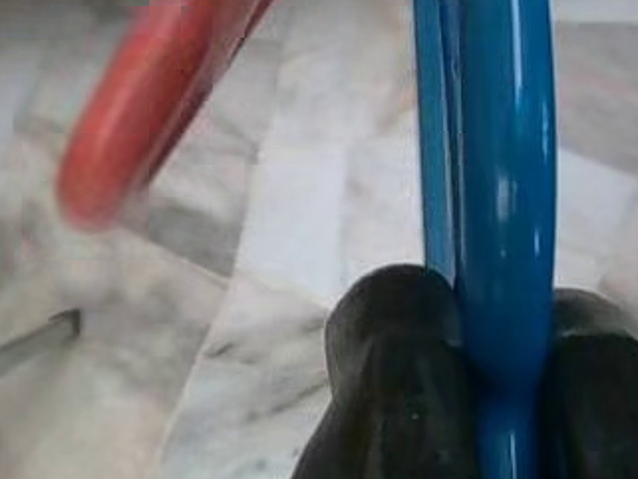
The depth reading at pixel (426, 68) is 12.8 cm.
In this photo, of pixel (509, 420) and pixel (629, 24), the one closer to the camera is pixel (509, 420).
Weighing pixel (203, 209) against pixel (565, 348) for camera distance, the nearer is pixel (565, 348).
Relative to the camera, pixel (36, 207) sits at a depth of 94.5 cm.
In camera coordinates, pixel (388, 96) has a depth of 98.3 cm.
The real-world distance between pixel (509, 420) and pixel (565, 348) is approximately 0.9 cm.
